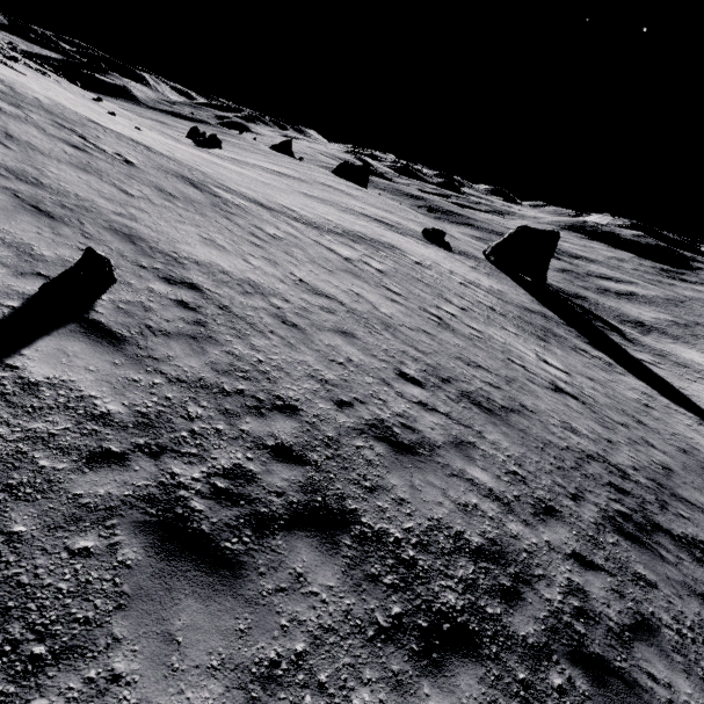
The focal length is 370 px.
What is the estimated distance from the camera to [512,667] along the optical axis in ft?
15.3

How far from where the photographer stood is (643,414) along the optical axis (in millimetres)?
17575

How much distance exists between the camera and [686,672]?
5777 mm

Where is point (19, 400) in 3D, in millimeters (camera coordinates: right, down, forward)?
(-4047, 593, 4584)

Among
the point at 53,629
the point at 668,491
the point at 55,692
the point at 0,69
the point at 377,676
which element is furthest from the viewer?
the point at 0,69

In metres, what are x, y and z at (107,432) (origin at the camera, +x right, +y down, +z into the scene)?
(-3.13, 1.02, 4.80)

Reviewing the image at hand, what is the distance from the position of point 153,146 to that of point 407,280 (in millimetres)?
15433

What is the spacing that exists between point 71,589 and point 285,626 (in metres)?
2.09

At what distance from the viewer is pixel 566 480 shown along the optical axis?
8978mm

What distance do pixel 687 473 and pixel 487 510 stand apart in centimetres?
1175

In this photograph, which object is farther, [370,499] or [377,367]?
[377,367]

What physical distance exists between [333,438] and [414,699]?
3588 mm

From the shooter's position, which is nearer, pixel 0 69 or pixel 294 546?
pixel 294 546

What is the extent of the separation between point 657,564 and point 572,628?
3.98m

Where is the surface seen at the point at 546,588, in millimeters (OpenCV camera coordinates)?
(3149, 3819, 5908)

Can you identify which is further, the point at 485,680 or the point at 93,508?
the point at 485,680

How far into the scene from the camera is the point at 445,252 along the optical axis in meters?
38.2

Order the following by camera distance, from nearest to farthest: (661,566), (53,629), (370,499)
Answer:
(53,629) < (370,499) < (661,566)

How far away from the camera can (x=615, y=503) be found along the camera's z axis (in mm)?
9106

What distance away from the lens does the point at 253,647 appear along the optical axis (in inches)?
146

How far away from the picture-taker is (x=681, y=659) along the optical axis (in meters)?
5.95

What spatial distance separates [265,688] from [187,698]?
69 cm

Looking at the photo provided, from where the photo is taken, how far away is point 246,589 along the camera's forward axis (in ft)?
13.4
